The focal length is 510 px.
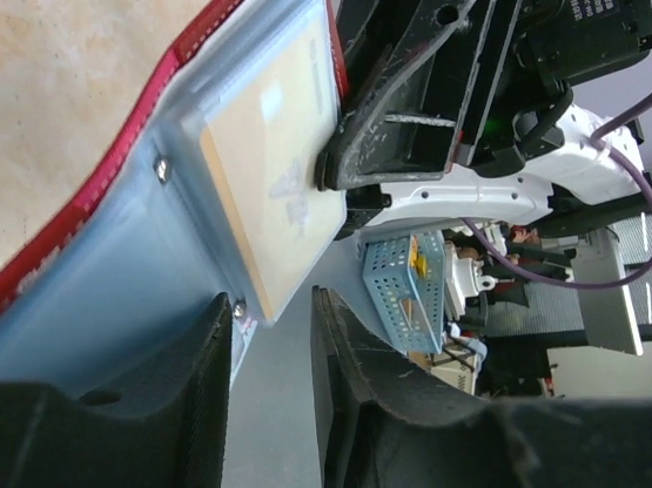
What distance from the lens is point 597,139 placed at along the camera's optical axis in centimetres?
41.9

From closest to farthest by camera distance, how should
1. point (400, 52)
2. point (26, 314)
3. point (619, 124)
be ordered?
point (26, 314) < point (400, 52) < point (619, 124)

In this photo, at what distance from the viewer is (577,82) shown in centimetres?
29.5

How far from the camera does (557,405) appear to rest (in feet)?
0.12

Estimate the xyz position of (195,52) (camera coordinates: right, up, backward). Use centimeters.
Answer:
(-2.9, 4.3, -11.1)

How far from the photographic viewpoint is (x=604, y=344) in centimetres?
103.4

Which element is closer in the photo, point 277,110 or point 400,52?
point 277,110

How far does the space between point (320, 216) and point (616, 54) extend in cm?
18.9

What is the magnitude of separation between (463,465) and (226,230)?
98 mm

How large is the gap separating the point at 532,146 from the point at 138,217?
299 millimetres

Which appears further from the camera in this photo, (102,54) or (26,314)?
(102,54)

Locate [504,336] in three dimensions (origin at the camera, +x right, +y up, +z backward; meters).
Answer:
(1.689, -0.878, -5.023)

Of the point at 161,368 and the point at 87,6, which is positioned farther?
the point at 87,6

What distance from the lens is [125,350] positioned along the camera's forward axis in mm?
109

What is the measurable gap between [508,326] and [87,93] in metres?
5.09

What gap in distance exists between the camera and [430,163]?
0.22 meters

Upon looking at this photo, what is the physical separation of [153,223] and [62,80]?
30.4cm

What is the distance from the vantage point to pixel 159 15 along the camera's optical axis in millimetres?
469

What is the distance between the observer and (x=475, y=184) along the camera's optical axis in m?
0.50

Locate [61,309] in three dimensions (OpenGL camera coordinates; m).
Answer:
(-0.049, -0.012, -0.091)

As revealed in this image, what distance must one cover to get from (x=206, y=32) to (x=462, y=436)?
0.10 meters

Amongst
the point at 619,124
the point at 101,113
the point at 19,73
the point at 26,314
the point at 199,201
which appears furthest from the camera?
the point at 619,124

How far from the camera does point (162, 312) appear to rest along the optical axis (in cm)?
12.0
